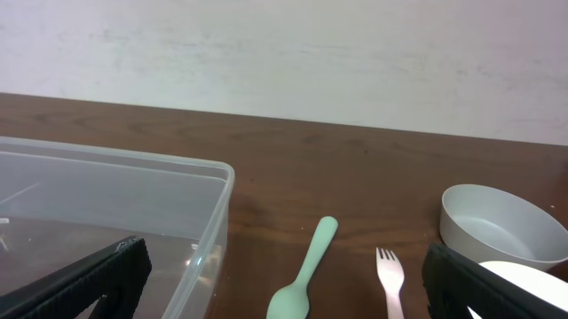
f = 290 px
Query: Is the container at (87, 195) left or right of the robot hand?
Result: Easy: left.
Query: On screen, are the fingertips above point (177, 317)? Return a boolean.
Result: True.
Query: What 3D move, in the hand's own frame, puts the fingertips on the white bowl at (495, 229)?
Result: Shift 27.0 centimetres right, 16.1 centimetres down and 22.2 centimetres forward.
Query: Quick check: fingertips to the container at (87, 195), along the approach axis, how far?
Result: The container at (87, 195): 19.0 centimetres.
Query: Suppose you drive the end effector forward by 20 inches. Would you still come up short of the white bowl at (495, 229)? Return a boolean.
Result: false
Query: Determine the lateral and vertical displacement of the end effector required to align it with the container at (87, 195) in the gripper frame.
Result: The sideways and vertical offset from the gripper's axis to the container at (87, 195) is 21.0 centimetres left and 9.3 centimetres down.
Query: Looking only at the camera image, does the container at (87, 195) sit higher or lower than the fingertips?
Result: In the camera image, the container at (87, 195) appears higher than the fingertips.
